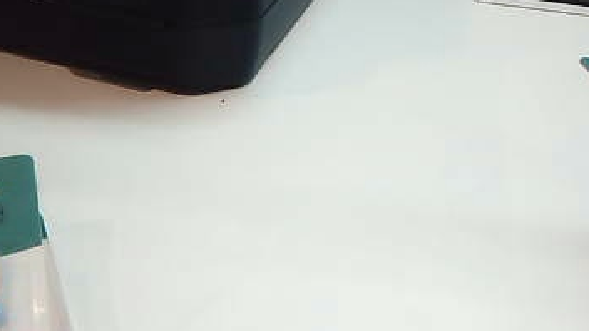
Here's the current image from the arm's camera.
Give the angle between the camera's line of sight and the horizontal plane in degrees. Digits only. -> 36
